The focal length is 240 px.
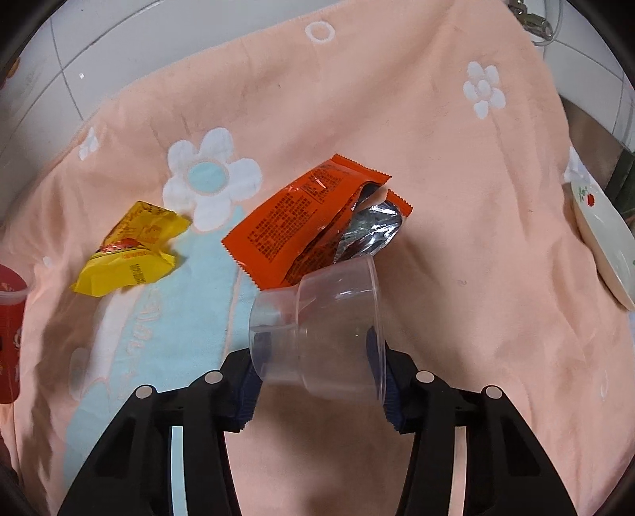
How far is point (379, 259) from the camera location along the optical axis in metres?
0.153

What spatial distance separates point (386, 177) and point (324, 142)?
6.3 centimetres

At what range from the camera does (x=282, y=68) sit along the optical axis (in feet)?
0.481

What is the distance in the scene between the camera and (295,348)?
0.089 metres

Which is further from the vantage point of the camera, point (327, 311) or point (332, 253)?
point (332, 253)

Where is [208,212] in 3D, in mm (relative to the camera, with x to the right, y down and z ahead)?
(-96, -51, 200)

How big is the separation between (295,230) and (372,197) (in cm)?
5.1

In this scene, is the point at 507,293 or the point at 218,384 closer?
the point at 218,384

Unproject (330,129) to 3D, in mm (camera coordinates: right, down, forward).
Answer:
(11, -109, 168)

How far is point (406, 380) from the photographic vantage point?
0.077 meters

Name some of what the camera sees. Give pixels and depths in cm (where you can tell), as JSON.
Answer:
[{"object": "clear plastic cup", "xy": [321, 330]}, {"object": "peach flowered towel", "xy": [456, 167], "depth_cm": 14.9}, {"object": "yellow packet", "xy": [131, 250], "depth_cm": 14.5}, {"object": "orange wrapper", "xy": [301, 222], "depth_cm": 14.8}]

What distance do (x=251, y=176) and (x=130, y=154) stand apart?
4.87 inches

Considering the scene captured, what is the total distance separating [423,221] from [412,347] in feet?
0.292

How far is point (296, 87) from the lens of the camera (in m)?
0.155

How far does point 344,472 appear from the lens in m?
0.090

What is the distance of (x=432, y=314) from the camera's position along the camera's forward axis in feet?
0.422

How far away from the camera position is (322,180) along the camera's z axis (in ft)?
0.506

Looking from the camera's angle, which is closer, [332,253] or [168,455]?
[168,455]
